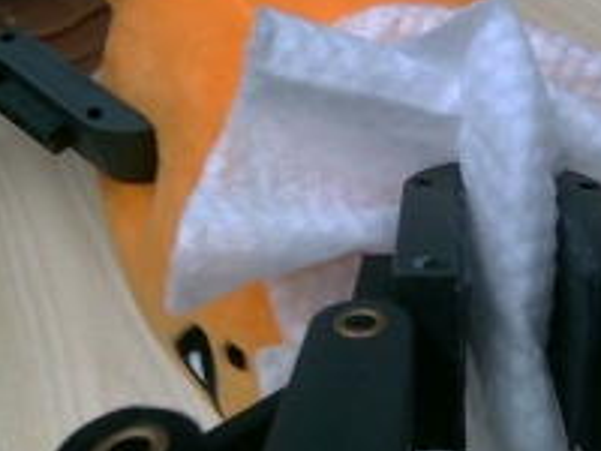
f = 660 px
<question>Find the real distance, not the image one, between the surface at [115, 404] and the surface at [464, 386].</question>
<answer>Close to 0.162 m.</answer>
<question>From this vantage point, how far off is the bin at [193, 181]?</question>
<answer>I can't tell, because I don't see any bin.</answer>
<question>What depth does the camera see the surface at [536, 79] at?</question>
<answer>I'd say 0.086 m.</answer>
